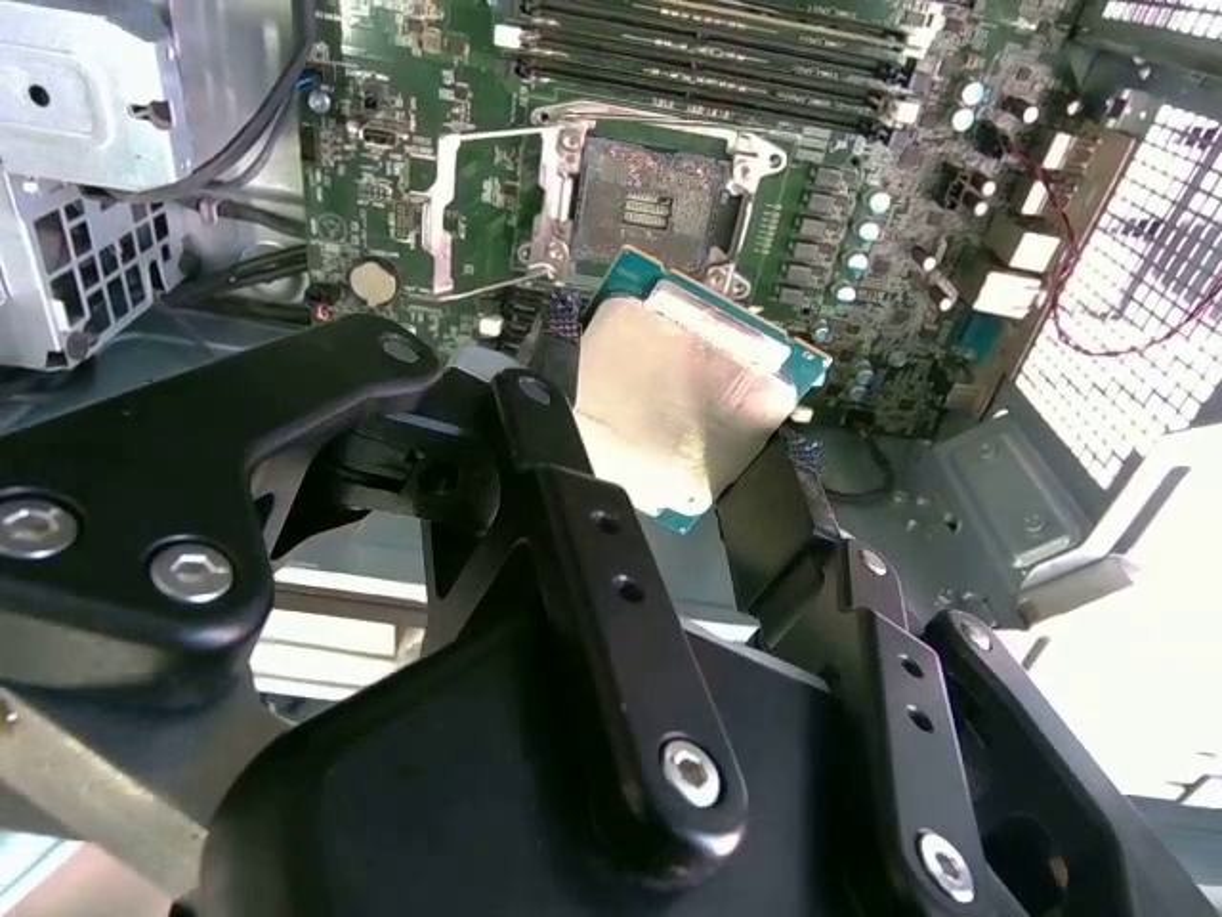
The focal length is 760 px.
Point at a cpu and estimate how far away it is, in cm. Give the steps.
Pixel: (699, 375)
Endpoints: (580, 343), (763, 450)
Apparent size = sqrt((763 - 580)^2 + (450 - 343)^2) = 212 px
True size ≈ 4.3 cm
Depth = focal length * true size / apparent size = 760 * 4.3 / 212 = 15.4 cm
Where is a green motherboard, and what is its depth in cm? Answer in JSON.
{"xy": [858, 232], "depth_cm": 31.3}
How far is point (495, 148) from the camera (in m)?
0.30
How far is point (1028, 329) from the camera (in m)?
0.31
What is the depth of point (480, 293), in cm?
33.9
